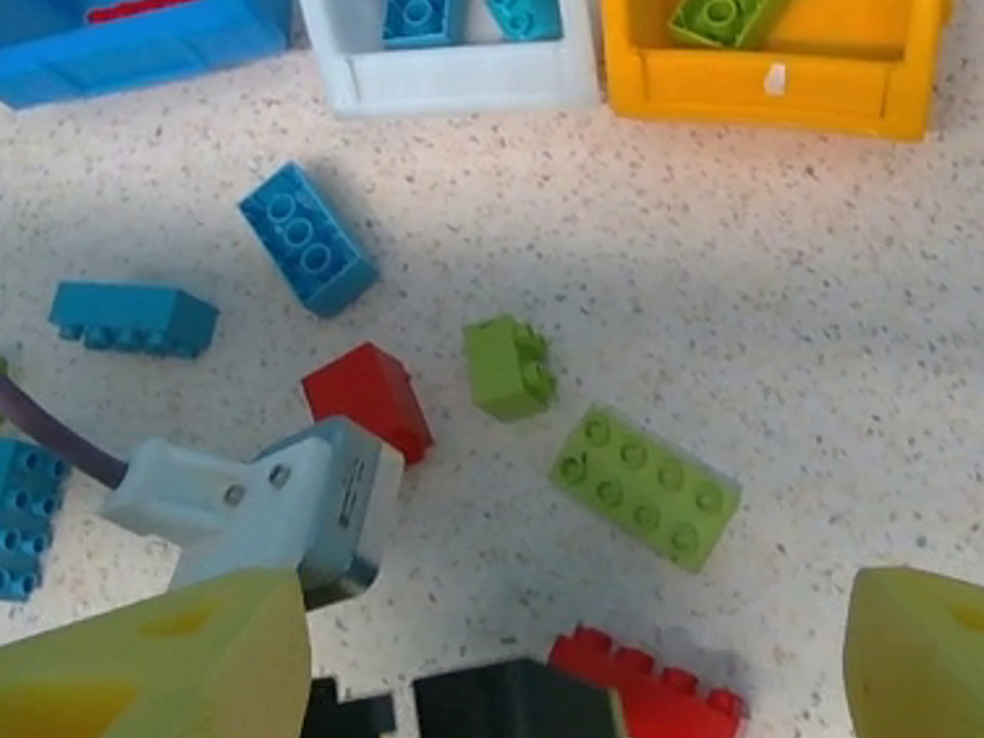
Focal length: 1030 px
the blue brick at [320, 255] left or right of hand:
Left
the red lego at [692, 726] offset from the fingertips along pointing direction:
0.15 metres
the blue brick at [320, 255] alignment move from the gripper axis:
0.10 metres to the left, 0.13 metres down
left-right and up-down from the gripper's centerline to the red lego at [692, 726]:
0.04 metres to the right, 0.20 metres down
